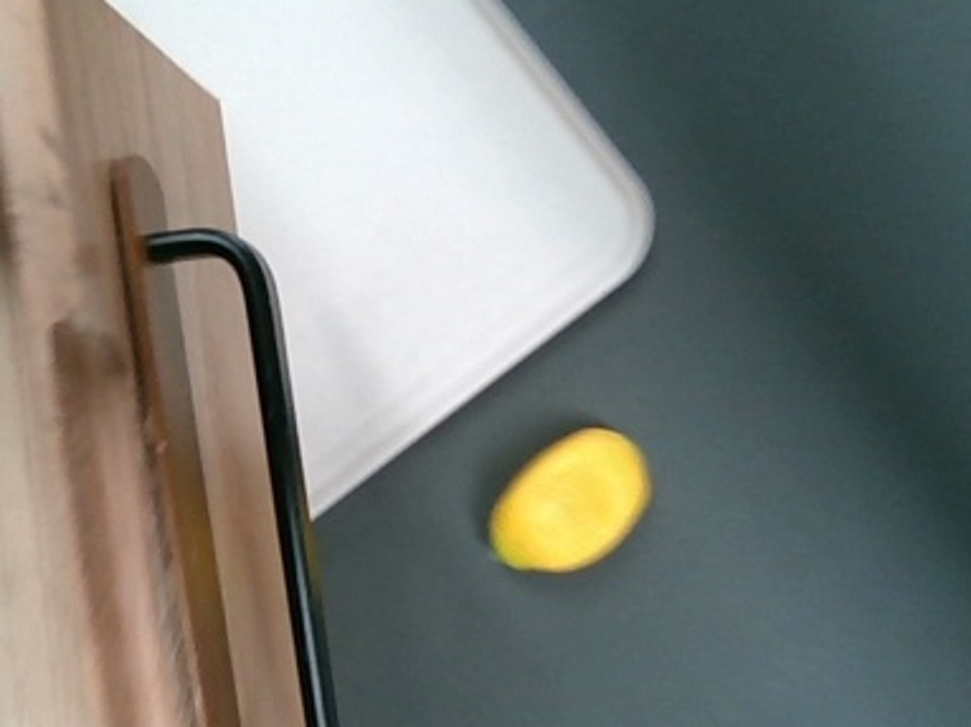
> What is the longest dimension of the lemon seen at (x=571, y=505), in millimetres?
~84 mm
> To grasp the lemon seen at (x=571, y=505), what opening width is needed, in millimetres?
~58 mm
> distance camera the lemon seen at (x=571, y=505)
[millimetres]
~469 mm
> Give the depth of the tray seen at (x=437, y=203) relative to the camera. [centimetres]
~49.9 cm
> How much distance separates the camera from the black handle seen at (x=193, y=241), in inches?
~8.8 in
